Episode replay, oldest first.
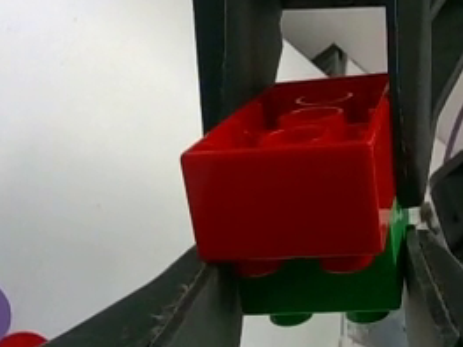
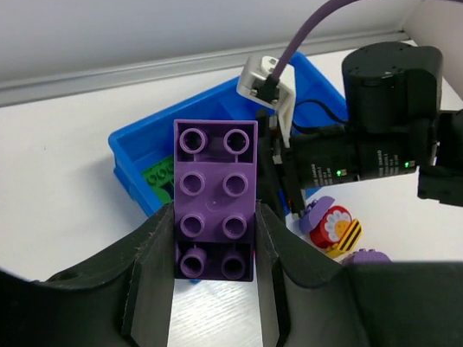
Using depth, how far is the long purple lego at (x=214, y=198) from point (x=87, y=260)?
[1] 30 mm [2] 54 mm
2
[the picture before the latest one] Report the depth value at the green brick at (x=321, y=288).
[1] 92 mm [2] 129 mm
2
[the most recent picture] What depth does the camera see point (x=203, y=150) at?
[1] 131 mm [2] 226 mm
1
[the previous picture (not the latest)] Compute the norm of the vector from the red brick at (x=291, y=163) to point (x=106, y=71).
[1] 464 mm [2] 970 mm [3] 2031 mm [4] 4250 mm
1
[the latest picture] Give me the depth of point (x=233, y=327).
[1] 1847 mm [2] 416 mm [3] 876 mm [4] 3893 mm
2
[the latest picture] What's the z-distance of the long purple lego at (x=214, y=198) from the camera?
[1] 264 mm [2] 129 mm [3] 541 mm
2
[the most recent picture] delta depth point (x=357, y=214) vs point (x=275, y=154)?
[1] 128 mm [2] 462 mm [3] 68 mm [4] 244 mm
4
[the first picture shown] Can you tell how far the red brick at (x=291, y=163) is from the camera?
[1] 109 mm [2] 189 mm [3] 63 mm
1
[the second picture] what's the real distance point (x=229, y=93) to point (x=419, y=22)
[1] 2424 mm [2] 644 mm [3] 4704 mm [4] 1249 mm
2
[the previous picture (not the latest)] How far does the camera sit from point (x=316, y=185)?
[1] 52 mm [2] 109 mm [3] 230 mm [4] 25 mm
2
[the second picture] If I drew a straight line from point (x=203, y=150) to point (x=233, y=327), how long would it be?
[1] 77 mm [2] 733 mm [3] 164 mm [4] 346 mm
4
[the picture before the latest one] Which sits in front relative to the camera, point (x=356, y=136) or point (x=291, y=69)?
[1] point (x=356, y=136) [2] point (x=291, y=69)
1
